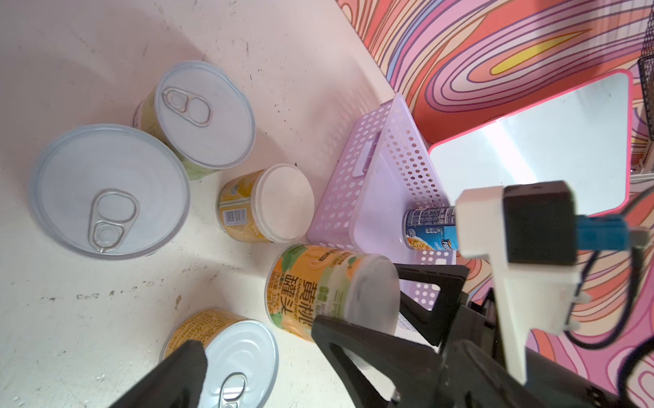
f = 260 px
* **farther item, the spot at pixel [58, 223] vs the spot at pixel [384, 289]:** the spot at pixel [384, 289]
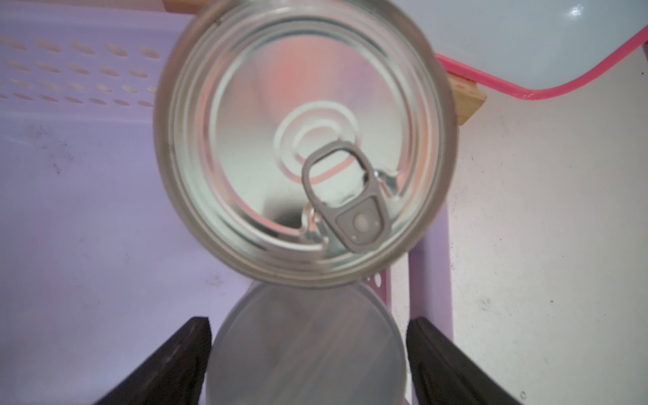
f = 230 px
* **farther item, the spot at pixel [212, 346] vs the spot at pixel [481, 159]:** the spot at pixel [481, 159]
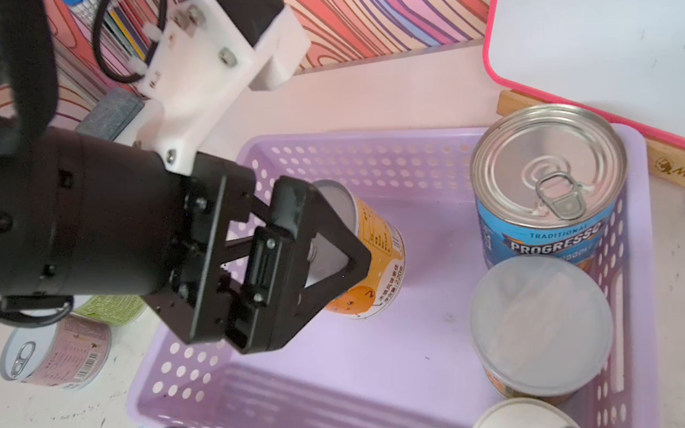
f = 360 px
* **farther item, the spot at pixel [152, 202] vs the spot at pixel [549, 360]:** the spot at pixel [549, 360]
